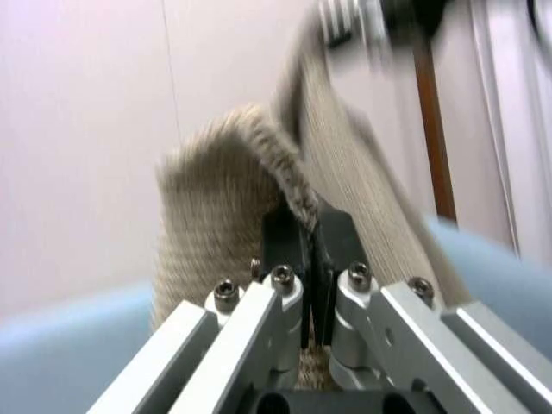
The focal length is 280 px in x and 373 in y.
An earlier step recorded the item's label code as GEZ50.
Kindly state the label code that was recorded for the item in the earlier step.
GEZ50
distance from camera to the spot at (x=526, y=152)? No need to be exact.
37 inches
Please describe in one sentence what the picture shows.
A robotic gripper with black fingertips holds a piece of beige textured fabric above a light blue surface, with a pale wall behind it.
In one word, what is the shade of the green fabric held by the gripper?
Beige
